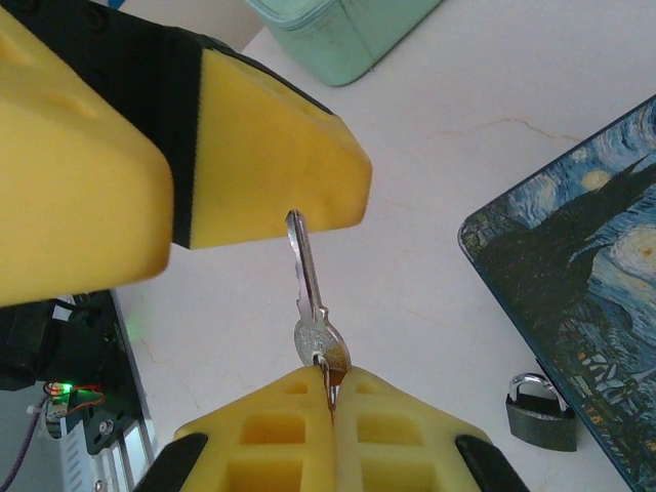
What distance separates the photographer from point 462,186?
0.308m

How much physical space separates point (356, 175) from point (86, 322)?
0.498m

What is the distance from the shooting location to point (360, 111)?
1.311 feet

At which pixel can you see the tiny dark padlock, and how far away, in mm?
(540, 422), 203 mm

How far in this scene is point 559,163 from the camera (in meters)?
0.201

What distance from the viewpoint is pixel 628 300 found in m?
0.164

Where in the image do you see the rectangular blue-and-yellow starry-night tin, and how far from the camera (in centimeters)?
[584, 267], 17.7 centimeters

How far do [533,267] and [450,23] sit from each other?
0.298 meters

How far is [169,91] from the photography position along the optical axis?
0.378 feet

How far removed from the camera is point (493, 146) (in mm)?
307

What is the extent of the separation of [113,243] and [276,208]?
0.063 metres

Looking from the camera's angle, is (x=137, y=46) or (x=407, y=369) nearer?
(x=137, y=46)

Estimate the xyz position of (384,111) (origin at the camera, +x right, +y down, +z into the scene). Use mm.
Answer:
(57, -127, 382)

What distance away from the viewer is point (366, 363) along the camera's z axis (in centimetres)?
29.2

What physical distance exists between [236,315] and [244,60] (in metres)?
0.293

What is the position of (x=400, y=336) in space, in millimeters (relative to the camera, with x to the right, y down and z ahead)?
(54, 66, 286)

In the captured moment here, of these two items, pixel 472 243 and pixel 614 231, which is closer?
pixel 614 231

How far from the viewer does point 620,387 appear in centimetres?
15.4

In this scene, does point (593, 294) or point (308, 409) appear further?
point (593, 294)
